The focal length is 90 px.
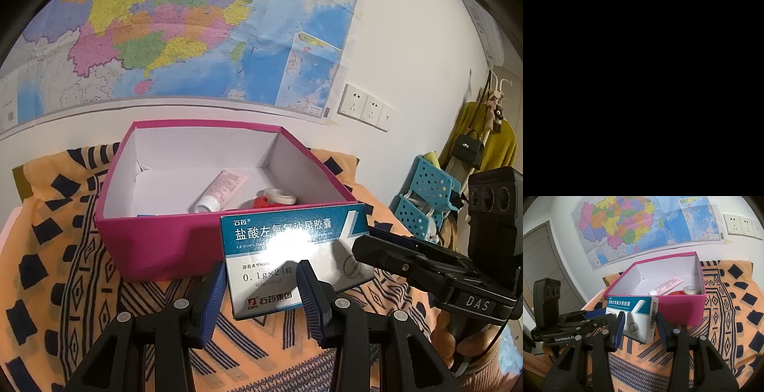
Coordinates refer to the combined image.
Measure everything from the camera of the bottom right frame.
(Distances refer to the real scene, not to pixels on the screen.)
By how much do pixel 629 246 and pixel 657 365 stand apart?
0.505 meters

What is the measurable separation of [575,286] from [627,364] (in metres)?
1.446

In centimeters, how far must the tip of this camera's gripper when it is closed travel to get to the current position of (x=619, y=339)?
5.5

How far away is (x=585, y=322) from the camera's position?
11.8 centimetres

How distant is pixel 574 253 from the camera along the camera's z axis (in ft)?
2.515

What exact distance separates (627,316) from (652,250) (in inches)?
14.29

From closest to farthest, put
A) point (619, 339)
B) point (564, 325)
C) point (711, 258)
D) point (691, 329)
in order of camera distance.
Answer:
point (619, 339)
point (564, 325)
point (691, 329)
point (711, 258)

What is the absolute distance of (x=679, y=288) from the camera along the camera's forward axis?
32.2cm

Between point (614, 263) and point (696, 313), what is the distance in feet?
1.821

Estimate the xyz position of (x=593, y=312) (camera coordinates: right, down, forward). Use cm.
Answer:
(-10.0, 4.7, 17.8)

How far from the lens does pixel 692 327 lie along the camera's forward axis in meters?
0.192

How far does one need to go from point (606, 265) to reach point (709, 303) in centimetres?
65.0

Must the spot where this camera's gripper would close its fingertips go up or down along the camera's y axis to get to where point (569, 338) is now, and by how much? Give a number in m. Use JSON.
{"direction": "down", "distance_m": 0.025}

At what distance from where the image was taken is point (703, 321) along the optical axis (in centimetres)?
18.5

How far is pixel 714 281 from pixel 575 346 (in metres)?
0.420

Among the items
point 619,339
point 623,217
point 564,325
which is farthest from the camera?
point 623,217

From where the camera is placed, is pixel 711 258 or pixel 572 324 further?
pixel 711 258

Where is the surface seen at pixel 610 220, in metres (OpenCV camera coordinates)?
(-0.159, -0.388, 0.387)

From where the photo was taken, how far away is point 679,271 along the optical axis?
0.364 meters

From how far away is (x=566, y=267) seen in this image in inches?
41.22

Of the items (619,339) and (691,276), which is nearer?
(619,339)

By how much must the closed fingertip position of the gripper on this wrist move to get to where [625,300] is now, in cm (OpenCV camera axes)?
(-2.4, -2.2, 1.9)

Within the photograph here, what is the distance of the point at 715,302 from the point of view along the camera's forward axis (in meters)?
0.208

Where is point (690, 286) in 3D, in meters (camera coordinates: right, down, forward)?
(0.177, -0.017, 0.293)

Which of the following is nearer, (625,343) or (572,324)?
(572,324)

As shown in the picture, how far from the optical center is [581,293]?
1.284 metres

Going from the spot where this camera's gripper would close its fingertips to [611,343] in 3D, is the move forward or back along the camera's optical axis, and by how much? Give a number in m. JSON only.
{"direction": "back", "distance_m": 0.063}
